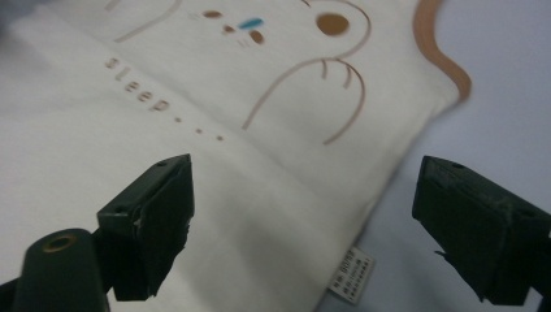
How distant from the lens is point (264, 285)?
11.3cm

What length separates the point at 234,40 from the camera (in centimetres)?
18.2

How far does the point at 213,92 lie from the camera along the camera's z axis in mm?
163

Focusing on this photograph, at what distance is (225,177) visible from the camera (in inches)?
5.36

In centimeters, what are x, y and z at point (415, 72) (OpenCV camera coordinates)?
(7.8, -4.6, 15.6)

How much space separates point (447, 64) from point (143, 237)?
0.17m

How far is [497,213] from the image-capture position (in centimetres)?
6.3

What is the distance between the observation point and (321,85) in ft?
0.52

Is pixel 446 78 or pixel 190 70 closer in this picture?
pixel 446 78

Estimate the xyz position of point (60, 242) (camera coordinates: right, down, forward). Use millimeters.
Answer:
(-46, 19, 60)

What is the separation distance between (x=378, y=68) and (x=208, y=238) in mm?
128

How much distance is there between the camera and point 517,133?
135 mm

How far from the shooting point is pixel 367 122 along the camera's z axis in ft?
0.47

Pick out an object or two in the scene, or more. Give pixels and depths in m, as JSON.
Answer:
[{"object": "small care label", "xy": [351, 277], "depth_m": 0.112}]

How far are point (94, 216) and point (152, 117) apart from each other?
0.06 m

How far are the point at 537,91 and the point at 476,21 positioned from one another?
0.188 ft

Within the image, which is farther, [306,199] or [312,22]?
[312,22]

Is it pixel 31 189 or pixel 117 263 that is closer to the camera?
pixel 117 263
